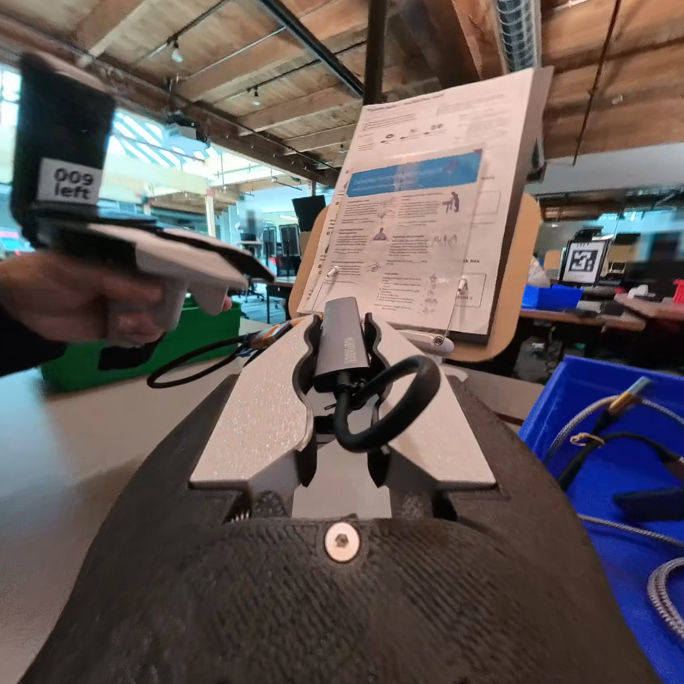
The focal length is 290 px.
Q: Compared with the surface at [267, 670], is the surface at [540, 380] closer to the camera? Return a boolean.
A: False
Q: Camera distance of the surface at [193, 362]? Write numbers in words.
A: Fifty-three centimetres.
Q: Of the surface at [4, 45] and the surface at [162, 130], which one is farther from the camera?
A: The surface at [162, 130].
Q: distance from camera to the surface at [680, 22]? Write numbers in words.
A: Two hundred fifty-eight centimetres.
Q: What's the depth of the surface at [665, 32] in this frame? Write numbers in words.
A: Three hundred seven centimetres.
